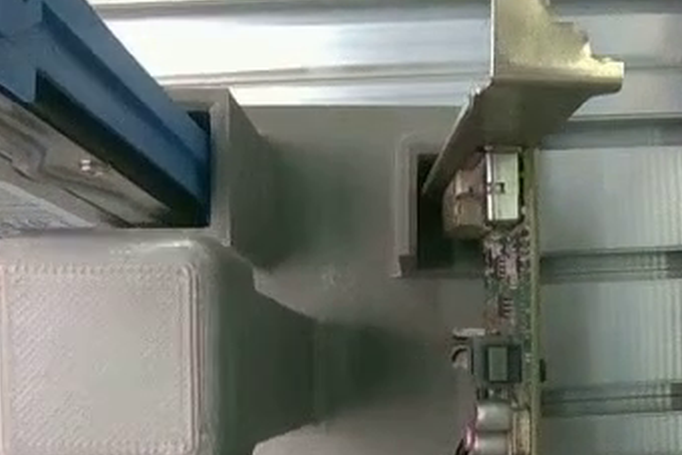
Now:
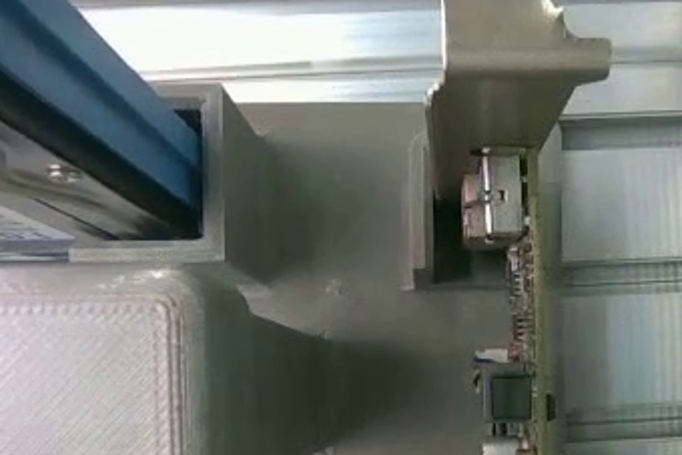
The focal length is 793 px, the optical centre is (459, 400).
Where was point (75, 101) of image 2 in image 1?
[105, 103]
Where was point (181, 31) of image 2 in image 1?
[193, 37]
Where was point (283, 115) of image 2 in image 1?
[281, 116]
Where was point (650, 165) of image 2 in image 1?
[625, 162]
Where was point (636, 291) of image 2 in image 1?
[613, 279]
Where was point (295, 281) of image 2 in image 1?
[297, 268]
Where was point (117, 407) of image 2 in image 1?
[150, 346]
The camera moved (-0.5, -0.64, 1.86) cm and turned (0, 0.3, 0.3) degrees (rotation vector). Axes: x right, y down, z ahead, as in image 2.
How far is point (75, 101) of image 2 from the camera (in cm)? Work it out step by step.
Same point in image 1: (105, 103)
Lens distortion: small
Corrected for the turn = (105, 103) rotated by (0, -0.3, -0.3) degrees = (98, 104)
Disparity in x = 98 − 75 = 23 px
Pixels from centre = 98 − 459 = -361 px
Depth = (focal length × move right − pixels from centre × move ahead) ÷ disparity = (793 × (-0.5) − (-361) × 1.86) ÷ 23 = (-396.5 − (-671.46)) ÷ 23 = 274.96 ÷ 23 = 12.0 cm
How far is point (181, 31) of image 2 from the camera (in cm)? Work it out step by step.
Same point in image 1: (193, 37)
Lens distortion: small
Corrected for the turn = (193, 37) rotated by (0, -0.3, -0.3) degrees = (186, 38)
Disparity in y = 38 − 31 = 7 px, too small to triangulate
Estimated depth ≈ 21.2 cm
